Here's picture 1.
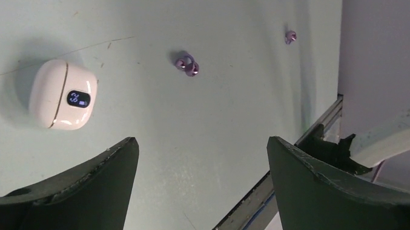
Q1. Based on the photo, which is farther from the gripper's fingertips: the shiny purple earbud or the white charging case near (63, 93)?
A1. The shiny purple earbud

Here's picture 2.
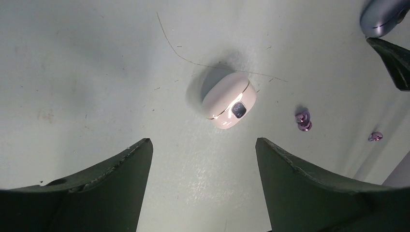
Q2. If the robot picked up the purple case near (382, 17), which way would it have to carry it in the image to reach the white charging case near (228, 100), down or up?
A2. Down

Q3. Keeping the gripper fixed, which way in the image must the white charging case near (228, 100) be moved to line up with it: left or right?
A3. Left

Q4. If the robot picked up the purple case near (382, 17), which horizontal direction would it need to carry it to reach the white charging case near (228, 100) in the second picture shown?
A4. Left

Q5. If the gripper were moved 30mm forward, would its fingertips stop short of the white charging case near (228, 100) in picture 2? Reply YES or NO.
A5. YES

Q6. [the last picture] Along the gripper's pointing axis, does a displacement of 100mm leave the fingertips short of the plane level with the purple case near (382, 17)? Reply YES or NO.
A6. YES

